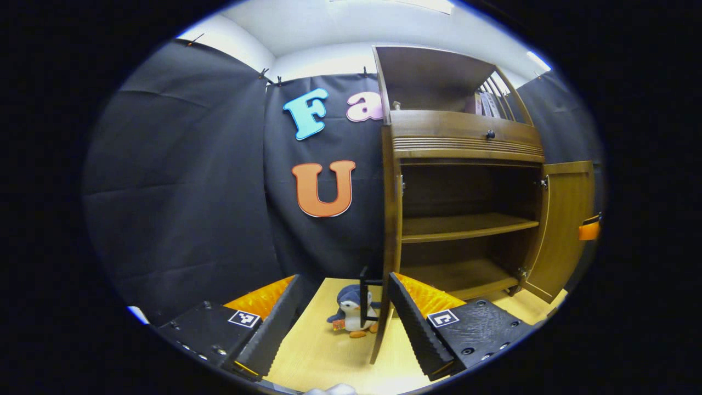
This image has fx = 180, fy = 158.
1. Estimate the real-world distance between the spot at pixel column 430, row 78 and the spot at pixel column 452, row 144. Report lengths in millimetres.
565 mm
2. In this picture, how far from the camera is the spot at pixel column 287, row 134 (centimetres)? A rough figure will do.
83 cm
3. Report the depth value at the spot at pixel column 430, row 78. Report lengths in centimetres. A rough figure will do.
58 cm
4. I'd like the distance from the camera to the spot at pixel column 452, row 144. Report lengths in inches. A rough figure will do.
14 in
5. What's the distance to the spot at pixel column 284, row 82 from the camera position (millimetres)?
808 mm
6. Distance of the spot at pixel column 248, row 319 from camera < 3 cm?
no
